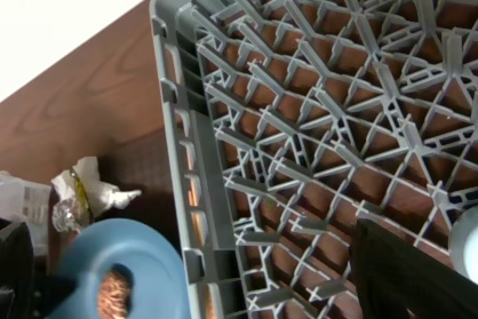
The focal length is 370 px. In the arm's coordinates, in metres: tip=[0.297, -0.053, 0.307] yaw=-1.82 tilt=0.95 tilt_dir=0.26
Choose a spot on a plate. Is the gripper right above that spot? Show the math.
Plate: pixel (119, 245)
Going straight down, the gripper lands at: (388, 256)
Error right in the picture ≈ -0.318 m
Error up in the picture ≈ 0.013 m
Picture right, in the arm's axes = (cos(yaw), sin(yaw)) = (cos(-1.82), sin(-1.82)) = (-0.247, -0.969)
Picture up, in the arm's axes = (-sin(yaw), cos(yaw)) = (0.969, -0.247)
Move = error right · picture right + error up · picture up = -0.318 · (-0.247, -0.969) + 0.013 · (0.969, -0.247) = (0.091, 0.305) m
Goal = tip + move = (0.297, -0.053) + (0.091, 0.305) = (0.388, 0.252) m
Distance to move = √(0.091² + 0.305²) = 0.318 m
Lined up (within 0.02 m)? 0.318 ≥ 0.02, so no
